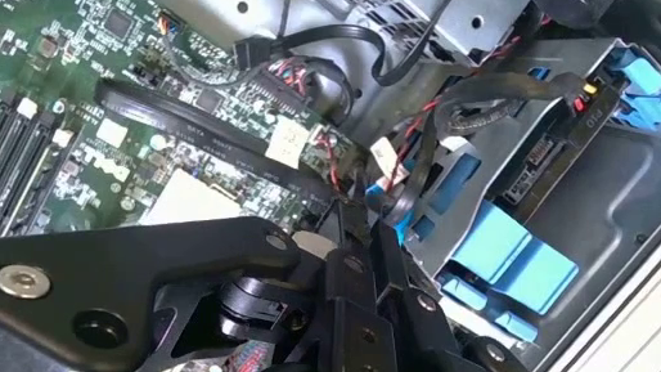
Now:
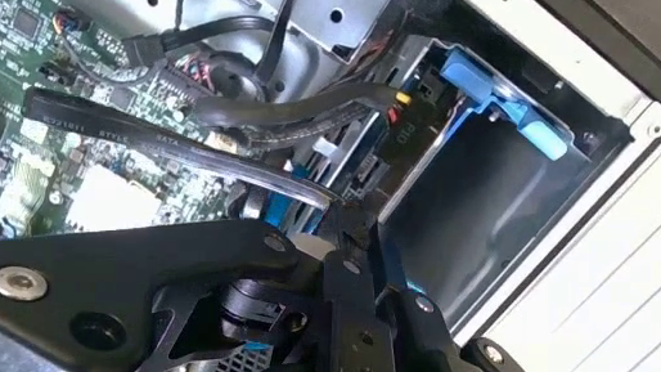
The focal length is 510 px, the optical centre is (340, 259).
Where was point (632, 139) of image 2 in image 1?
out of view
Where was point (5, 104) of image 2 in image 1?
[84, 106]
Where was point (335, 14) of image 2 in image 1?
[475, 21]
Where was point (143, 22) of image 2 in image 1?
[232, 27]
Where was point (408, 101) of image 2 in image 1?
[594, 91]
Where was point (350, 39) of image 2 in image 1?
[486, 43]
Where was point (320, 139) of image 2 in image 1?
[453, 134]
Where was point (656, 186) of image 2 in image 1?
out of view
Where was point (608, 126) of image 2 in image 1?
out of view
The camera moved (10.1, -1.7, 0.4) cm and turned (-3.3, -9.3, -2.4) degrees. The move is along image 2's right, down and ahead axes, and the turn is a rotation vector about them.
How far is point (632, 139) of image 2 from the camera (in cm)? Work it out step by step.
In image 1: out of view, so can't triangulate
Depth by eye: about 15.4 cm
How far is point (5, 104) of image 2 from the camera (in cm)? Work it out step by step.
In image 1: (84, 106)
Lens distortion: small
Corrected for the turn = (84, 106) rotated by (3.3, 9.3, 2.4) degrees = (184, 76)
Disparity in x = 184 - 5 = 179 px
Pixels from centre = 184 - 340 = -156 px
Depth = (focal length * move right - pixels from centre * move ahead) / disparity = (510 * 10.1 - (-156) * 0.4) / 179 = (5151 - (-62.4)) / 179 = 5213.4 / 179 = 29.1 cm
